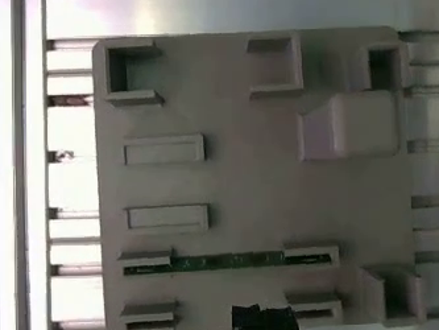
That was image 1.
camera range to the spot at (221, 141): 0.363 m
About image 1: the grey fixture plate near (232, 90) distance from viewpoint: 0.362 m
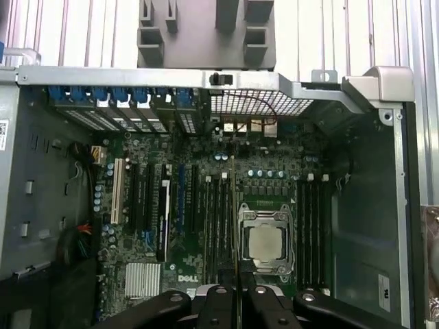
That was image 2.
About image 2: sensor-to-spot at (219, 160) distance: 0.376 m
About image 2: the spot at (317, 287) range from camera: 0.351 m
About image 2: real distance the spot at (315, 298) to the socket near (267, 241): 0.257 m
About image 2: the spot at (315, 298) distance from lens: 0.106 m
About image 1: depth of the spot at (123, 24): 0.369 m
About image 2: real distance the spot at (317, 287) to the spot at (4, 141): 0.378 m
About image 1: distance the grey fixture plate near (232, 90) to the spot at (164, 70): 0.050 m
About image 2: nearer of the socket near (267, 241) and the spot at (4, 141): The spot at (4, 141)
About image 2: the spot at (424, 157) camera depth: 0.397 m
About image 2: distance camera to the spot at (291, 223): 0.365 m
